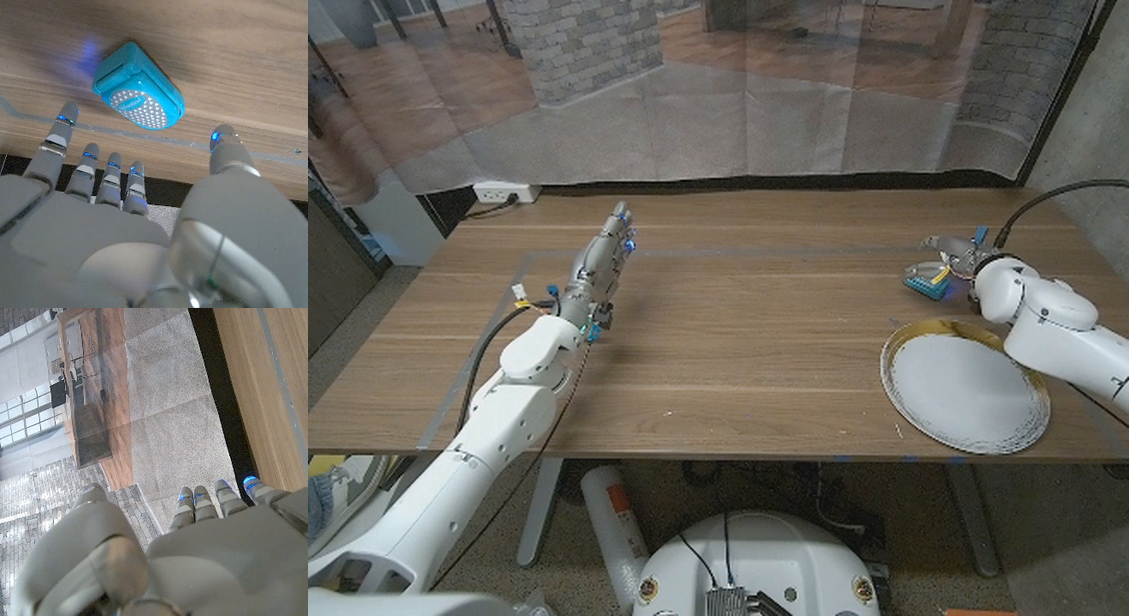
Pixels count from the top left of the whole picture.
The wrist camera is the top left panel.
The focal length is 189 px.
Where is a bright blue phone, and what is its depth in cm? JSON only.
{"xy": [137, 84], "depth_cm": 14.2}
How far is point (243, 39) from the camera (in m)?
0.132
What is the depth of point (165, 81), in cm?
16.1
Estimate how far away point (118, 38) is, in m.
0.145
